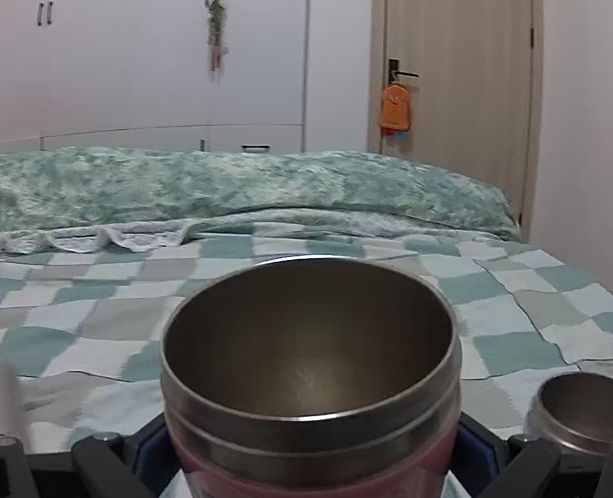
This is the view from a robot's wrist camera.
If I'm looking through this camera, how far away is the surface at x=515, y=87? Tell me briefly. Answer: The camera is 2.21 m from the surface at x=515, y=87.
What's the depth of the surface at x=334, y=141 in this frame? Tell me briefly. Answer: Approximately 2.21 m.
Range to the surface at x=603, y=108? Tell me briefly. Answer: 1.77 m or so.
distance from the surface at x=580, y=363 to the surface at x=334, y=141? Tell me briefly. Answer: Estimated: 1.87 m.
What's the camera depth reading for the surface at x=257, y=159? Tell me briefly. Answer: Its depth is about 1.13 m.
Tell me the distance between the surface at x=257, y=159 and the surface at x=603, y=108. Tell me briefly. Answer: It's about 1.66 m.
